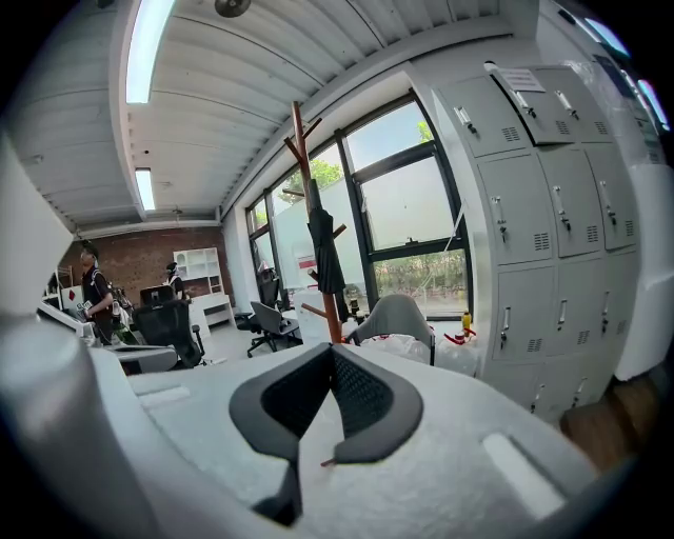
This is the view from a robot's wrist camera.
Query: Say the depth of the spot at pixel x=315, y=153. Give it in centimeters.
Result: 180.7 centimeters.
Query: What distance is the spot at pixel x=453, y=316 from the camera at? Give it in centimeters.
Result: 116.9 centimeters.
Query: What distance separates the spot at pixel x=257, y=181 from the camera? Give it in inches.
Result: 88.1 inches.
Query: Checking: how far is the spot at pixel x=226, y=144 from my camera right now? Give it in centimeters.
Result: 154.7 centimeters.
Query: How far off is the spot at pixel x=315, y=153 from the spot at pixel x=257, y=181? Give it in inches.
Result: 42.7 inches.
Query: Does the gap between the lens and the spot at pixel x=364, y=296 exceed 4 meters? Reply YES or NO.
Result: NO.
